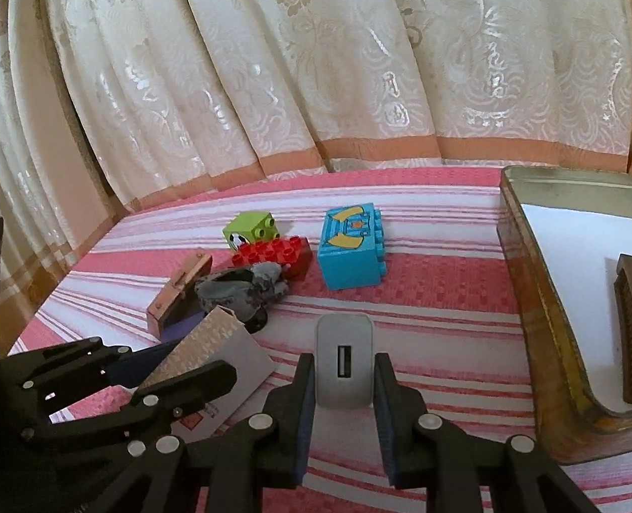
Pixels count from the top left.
Query: is the spot at (143,140) behind the white charger at (344,361) depth-wise
Result: Yes
Query: is the gold tin at (539,319) closer than 80 millimetres to the camera
Result: No
Query: At what distance from the camera does the spot at (585,383) appear?
Result: Around 66 millimetres
